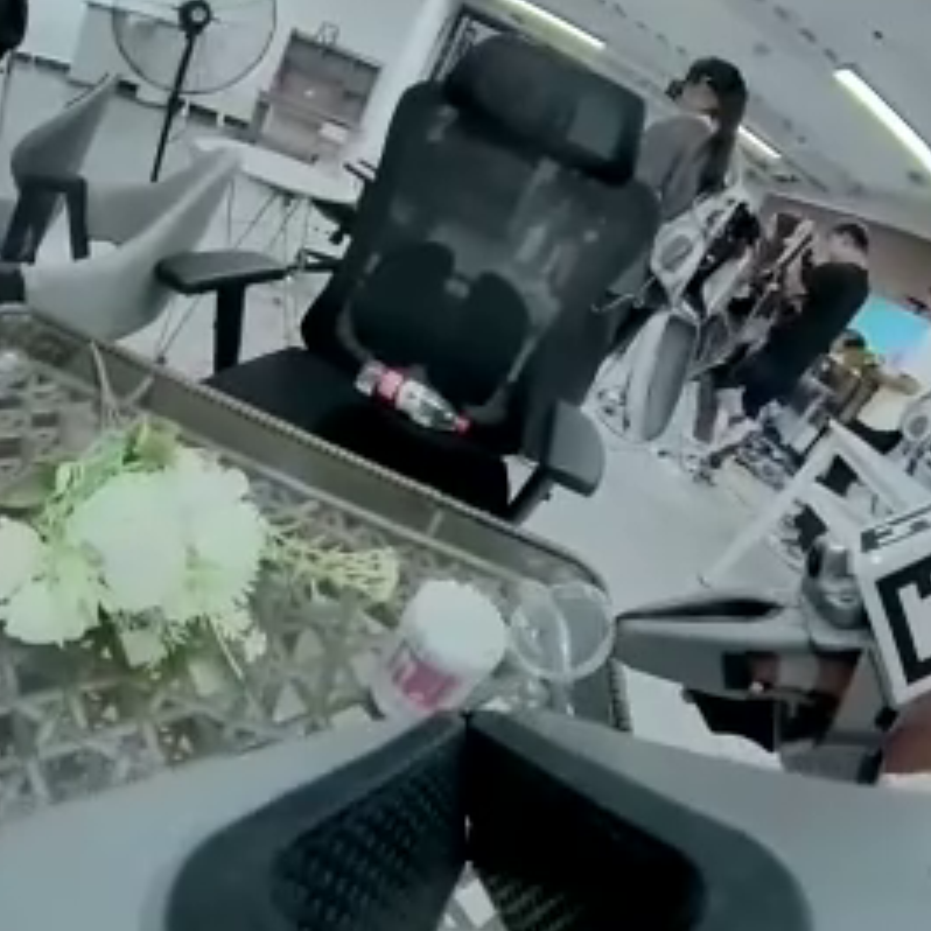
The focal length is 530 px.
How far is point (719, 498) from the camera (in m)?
2.704
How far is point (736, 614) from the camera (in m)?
0.272
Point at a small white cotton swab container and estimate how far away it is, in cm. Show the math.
Location: (439, 652)
Opposite edges: (392, 633), (489, 682)
Apparent size = √((489 - 392)² + (682 - 633)²) = 109 px
Real size ≈ 5.5 cm
Distance from the camera = focal length · real size / apparent size = 530 · 5.5 / 109 = 26.7 cm
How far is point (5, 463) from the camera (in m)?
0.293
